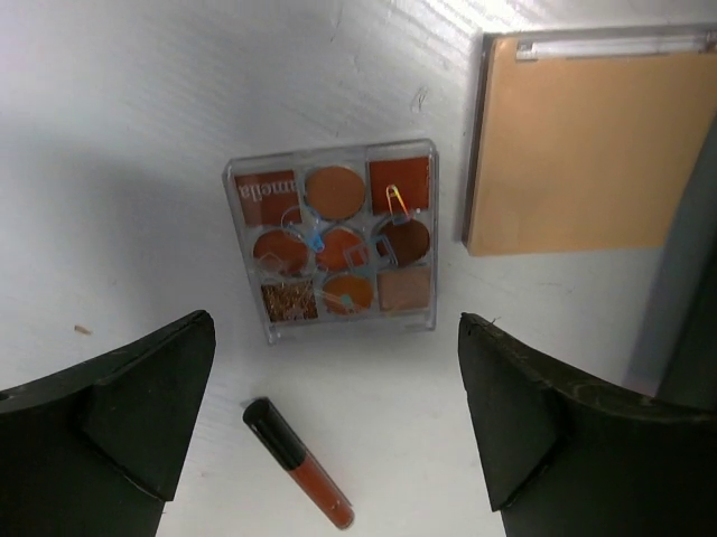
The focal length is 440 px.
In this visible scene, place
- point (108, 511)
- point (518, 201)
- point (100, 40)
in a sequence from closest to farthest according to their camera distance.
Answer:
point (108, 511) < point (100, 40) < point (518, 201)

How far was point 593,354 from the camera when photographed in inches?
7.51

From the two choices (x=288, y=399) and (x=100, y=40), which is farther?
(x=288, y=399)

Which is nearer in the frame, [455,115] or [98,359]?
[98,359]

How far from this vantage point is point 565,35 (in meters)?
0.121

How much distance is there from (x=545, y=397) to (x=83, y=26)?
14.4cm

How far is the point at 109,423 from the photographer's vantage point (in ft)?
0.284

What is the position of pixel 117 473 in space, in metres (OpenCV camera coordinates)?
(-0.048, 0.041, 0.089)

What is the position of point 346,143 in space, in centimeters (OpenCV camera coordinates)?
(-0.1, -4.0, 13.6)

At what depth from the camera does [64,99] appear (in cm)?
12.6

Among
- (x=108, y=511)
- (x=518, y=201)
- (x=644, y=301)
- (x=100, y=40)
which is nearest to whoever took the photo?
(x=108, y=511)

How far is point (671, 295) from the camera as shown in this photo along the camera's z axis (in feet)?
0.571

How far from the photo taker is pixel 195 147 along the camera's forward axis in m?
0.135

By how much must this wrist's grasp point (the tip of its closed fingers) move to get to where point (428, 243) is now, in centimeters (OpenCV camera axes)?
(3.3, -2.7, 0.4)

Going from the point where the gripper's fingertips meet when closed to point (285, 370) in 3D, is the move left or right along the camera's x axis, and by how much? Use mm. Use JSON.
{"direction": "left", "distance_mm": 23}

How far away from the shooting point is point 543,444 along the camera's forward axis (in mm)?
82

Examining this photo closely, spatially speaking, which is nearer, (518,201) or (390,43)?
(390,43)

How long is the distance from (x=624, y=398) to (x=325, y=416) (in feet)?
0.498

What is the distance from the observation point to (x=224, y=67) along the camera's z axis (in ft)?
0.402

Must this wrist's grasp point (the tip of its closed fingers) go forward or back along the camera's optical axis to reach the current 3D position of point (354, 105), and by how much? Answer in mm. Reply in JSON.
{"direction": "back", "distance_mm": 20}

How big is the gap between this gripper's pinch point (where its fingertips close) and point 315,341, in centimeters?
3.5

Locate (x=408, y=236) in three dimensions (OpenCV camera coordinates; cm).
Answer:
(2.0, -1.2, 15.1)

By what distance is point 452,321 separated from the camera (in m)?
0.177

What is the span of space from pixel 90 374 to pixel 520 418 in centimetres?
9.1

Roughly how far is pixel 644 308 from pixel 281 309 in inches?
5.76

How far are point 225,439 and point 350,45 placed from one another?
18.3 cm

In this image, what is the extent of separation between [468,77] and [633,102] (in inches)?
1.89
